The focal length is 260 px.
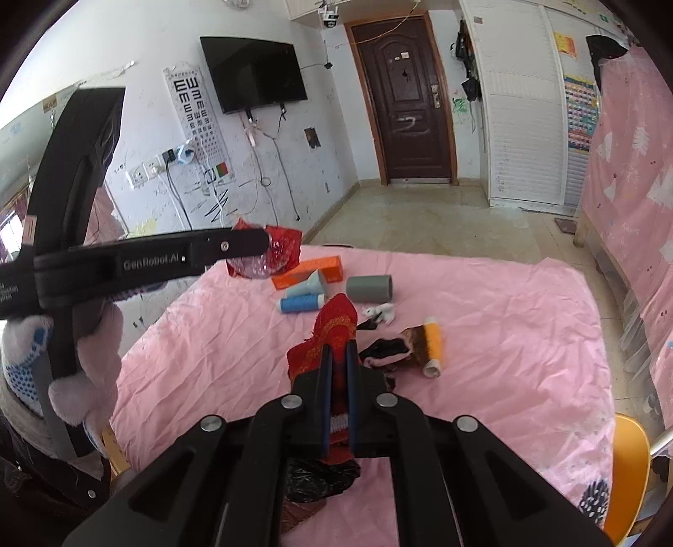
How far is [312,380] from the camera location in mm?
91

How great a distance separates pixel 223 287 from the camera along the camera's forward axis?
0.373 meters

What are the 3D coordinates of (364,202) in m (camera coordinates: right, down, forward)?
(0.280, -0.868, 2.549)

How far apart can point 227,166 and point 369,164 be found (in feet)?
6.484

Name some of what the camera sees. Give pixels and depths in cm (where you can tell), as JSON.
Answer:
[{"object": "grey roll", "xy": [370, 288], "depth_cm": 26.8}, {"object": "orange chair", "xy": [629, 463]}, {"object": "pale blue tube", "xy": [309, 288], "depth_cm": 29.2}, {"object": "red packet", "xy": [283, 250], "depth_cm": 18.3}, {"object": "black bag", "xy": [320, 480], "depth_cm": 12.3}, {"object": "dark brown wrapper", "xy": [419, 343], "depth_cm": 20.3}]

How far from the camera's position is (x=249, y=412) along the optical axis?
0.655 feet

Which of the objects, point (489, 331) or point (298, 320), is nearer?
point (489, 331)

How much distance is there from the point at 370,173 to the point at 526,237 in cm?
194.0

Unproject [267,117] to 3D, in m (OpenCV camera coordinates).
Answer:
(-0.477, -1.155, 1.438)

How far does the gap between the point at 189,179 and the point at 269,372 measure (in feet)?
3.955

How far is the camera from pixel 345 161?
2580mm

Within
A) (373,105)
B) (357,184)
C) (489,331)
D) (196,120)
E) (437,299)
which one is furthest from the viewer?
(357,184)

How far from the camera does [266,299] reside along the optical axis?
328 mm

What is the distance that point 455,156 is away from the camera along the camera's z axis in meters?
2.317

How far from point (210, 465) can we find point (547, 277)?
1.116 feet

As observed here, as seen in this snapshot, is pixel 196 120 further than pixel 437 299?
Yes

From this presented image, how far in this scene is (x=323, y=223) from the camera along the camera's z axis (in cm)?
226.3

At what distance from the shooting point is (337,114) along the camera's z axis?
90.72 inches
